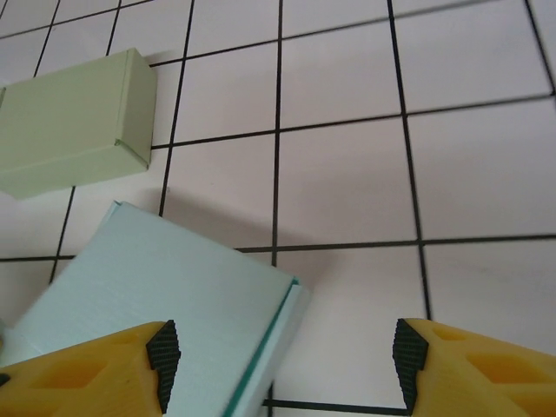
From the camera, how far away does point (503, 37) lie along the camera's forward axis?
10.24 inches

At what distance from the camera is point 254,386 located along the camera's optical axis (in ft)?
0.607

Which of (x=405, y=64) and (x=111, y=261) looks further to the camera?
(x=405, y=64)

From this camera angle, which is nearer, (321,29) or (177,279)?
(177,279)

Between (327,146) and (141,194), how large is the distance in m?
0.166

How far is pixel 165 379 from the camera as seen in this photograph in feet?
0.280

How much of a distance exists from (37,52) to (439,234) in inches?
19.29

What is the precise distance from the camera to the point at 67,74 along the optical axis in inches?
12.55

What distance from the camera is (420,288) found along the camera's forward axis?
216 mm

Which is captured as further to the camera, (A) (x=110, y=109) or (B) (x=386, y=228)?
(A) (x=110, y=109)

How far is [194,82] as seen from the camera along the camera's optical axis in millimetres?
329

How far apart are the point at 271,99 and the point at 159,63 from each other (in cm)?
13.9

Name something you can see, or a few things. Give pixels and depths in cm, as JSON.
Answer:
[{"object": "box", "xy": [165, 295], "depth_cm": 20.9}]

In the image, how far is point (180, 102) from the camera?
325mm

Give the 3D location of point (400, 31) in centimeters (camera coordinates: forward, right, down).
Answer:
(28.7, 10.4, -15.2)

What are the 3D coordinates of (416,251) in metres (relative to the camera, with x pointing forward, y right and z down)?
(0.224, 0.091, 0.026)

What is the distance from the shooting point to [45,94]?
31.7cm

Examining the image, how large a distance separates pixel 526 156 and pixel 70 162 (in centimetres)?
34.7
